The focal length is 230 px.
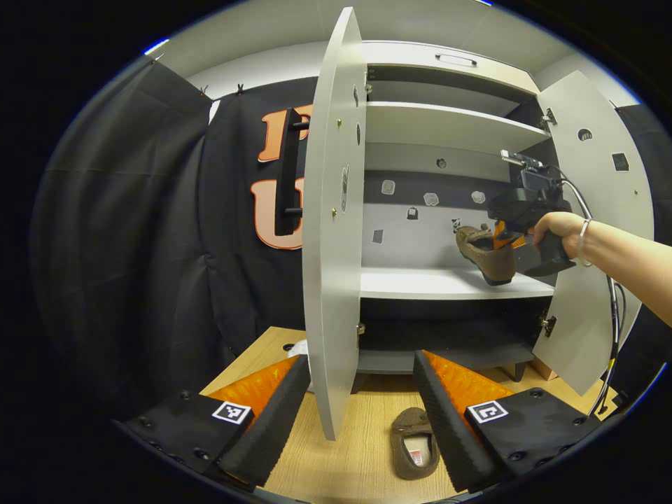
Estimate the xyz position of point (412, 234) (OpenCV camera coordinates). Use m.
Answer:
(0.212, -0.055, 0.593)

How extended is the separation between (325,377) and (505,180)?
2.497 feet

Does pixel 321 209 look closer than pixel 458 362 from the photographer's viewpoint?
Yes

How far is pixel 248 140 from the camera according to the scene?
99.8 cm

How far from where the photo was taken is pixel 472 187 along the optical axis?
55.8 cm

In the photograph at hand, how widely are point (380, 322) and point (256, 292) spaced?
2.285 ft

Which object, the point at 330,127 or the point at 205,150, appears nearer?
the point at 330,127

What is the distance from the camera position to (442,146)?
1.787 ft

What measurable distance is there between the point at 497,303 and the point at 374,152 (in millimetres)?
650

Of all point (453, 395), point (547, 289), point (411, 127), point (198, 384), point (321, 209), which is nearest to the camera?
point (453, 395)

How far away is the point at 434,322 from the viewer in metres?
0.552

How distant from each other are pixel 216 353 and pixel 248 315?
0.304 m

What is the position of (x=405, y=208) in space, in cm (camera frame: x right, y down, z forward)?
(19.2, -14.0, 59.2)

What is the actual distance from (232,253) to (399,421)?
1.036 meters

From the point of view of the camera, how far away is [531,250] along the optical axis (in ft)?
1.353

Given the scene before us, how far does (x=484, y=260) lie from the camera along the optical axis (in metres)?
0.373

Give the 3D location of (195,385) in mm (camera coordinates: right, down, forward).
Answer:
(-724, 731, 753)

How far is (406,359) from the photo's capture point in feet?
1.303

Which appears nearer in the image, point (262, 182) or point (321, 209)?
point (321, 209)

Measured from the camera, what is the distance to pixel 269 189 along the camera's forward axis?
99.4 centimetres

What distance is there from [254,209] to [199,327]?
2.340ft

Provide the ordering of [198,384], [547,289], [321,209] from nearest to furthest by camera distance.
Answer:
1. [321,209]
2. [547,289]
3. [198,384]

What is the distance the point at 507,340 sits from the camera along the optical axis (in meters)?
0.382
